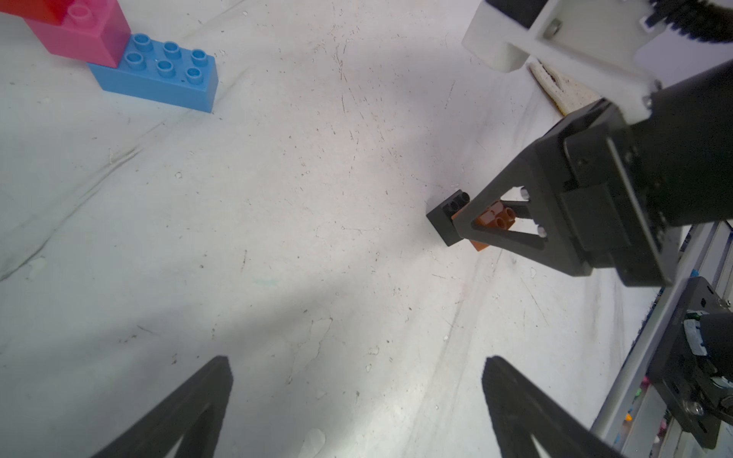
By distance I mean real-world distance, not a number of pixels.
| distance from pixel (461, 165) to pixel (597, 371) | 8 inches |
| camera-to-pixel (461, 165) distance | 10 inches |
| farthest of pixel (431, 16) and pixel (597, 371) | pixel (431, 16) |
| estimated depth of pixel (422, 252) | 8 inches |
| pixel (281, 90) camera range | 9 inches |
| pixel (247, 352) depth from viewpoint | 6 inches |
